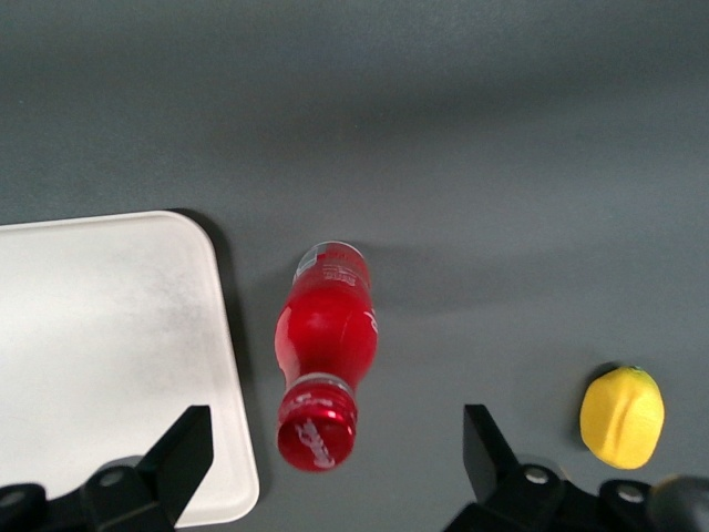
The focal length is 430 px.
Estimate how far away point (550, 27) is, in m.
0.279
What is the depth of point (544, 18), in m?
0.278
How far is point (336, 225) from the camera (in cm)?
30.5
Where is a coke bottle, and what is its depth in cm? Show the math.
Position in the image: (326, 329)
Endpoints: (277, 356), (373, 356)
Size in the image = 373 - 277 = 96 px
Physical size ≈ 4.4 cm
Depth = focal length * physical size / size in the image = 430 * 4.4 / 96 = 19.7 cm
